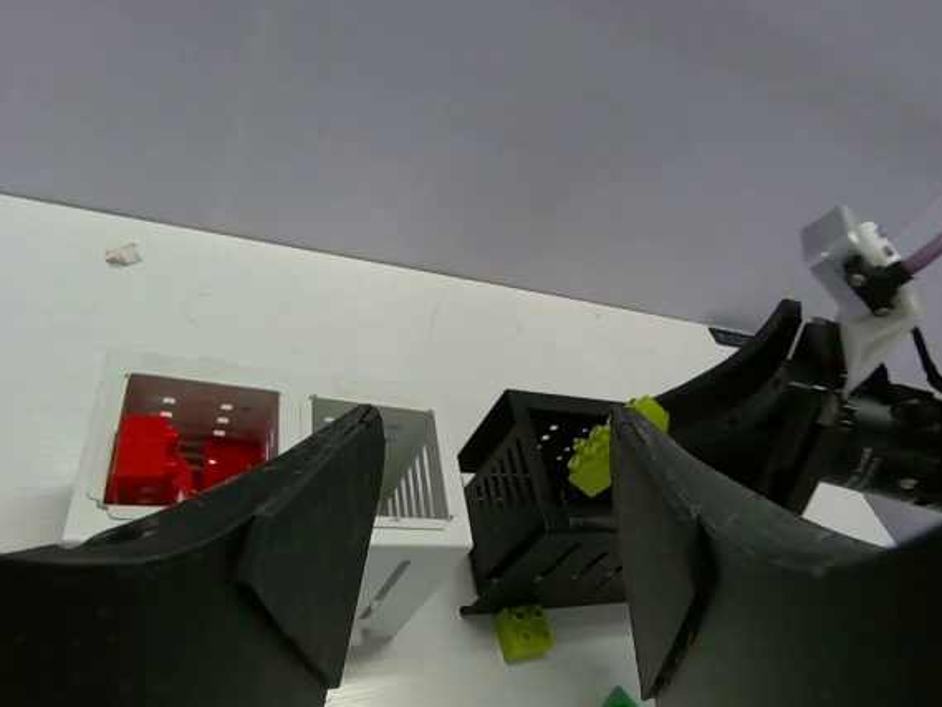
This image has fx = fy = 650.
Roughly how far is the black container at pixel (547, 538) from the white container at pixel (421, 538) in the actual scene? Reply in plain English. Answer: The white container at pixel (421, 538) lies at a distance from the black container at pixel (547, 538) of about 86 mm.
the green lego at pixel (523, 634), width
Reply in plain English. Answer: In reality, the green lego at pixel (523, 634) is 37 mm wide.
the depth at the black container at pixel (547, 538)? Reply in plain English. Answer: Relative to the camera, the black container at pixel (547, 538) sits at a depth of 389 mm.
Camera-to-white container at pixel (421, 538) range? Reply in plain English. Answer: The white container at pixel (421, 538) sits 339 mm from the camera.
